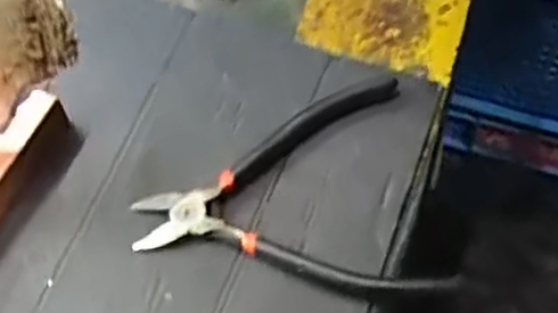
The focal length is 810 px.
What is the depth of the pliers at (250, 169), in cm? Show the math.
Opposite edges: (132, 204), (458, 284)
True size across the view ≈ 16.4 cm
Size in pixels = √((458 − 132)² + (284 − 204)²) = 336 px
Distance from the camera = focal length × true size / size in pixels = 810 × 16.4 / 336 = 39.5 cm
